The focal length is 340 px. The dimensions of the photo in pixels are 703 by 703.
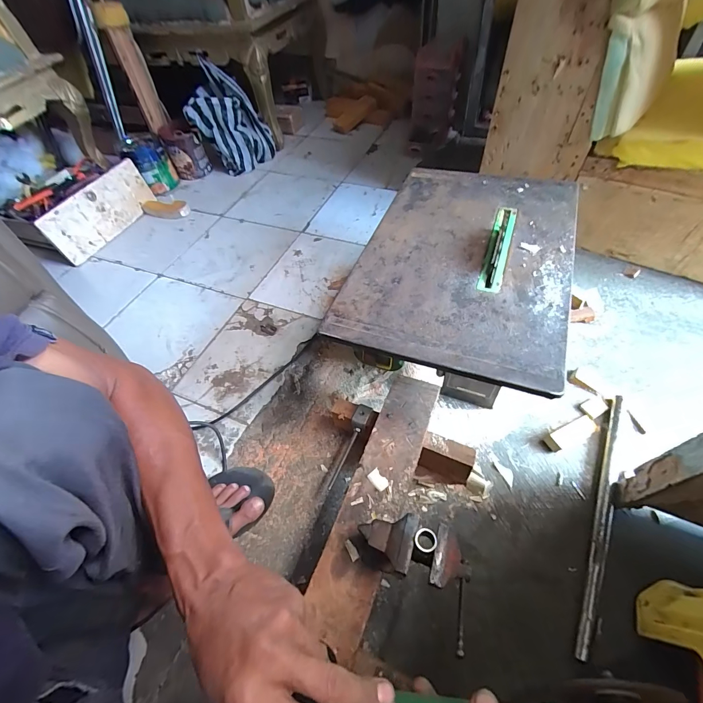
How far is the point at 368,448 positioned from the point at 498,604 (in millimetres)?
283

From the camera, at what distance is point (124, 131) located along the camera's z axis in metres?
1.189

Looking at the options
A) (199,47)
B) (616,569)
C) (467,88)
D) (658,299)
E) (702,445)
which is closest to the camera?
(702,445)

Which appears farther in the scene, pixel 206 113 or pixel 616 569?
pixel 206 113

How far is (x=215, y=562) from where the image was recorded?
0.282m

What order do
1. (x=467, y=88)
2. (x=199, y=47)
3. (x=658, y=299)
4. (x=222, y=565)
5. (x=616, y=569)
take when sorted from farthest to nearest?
(x=467, y=88)
(x=199, y=47)
(x=658, y=299)
(x=616, y=569)
(x=222, y=565)

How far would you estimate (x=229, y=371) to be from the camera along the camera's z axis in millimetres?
755

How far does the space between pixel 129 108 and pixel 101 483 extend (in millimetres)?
1399

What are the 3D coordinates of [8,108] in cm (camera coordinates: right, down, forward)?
(-92.0, -65.3, 92.5)

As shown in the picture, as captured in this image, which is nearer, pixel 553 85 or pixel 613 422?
pixel 613 422

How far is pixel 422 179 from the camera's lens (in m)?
0.729

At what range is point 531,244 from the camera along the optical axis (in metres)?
0.573

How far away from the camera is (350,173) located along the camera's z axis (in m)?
1.180

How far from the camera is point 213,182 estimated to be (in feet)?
4.018

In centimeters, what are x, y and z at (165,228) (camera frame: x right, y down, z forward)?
(-58.0, -38.4, 107.5)

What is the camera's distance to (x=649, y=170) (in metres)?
0.725

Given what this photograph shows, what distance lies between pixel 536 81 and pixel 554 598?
955 millimetres

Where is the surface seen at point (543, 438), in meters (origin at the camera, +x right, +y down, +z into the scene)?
(0.341, 0.154, 0.611)

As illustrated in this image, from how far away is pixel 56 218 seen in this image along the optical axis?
93.2 cm

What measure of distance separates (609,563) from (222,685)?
1.785 feet

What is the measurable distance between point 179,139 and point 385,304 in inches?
40.76

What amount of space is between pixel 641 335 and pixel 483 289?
1.536 ft
